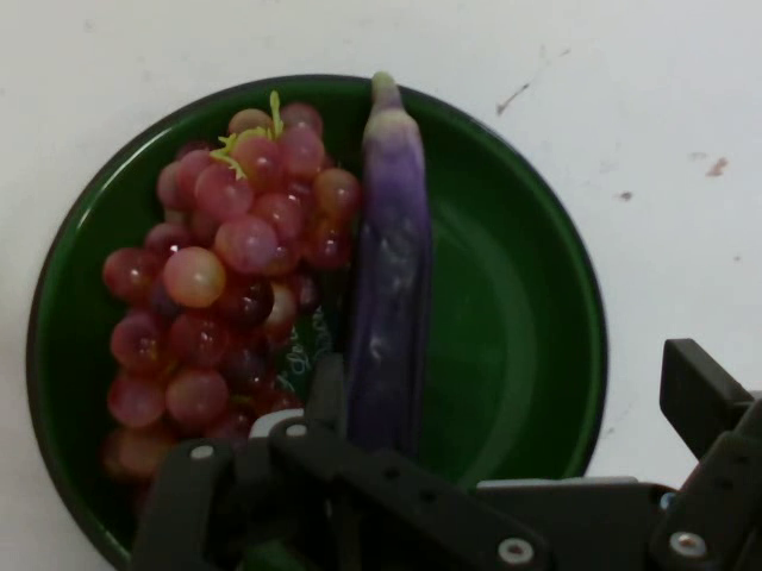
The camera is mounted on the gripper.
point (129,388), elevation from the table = 5.1 cm.
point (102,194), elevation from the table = 2.9 cm.
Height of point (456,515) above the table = 19.6 cm.
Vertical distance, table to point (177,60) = 0.0 cm.
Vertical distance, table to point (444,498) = 19.2 cm.
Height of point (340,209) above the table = 3.6 cm.
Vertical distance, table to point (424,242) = 4.0 cm.
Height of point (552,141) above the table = 0.0 cm.
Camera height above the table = 30.1 cm.
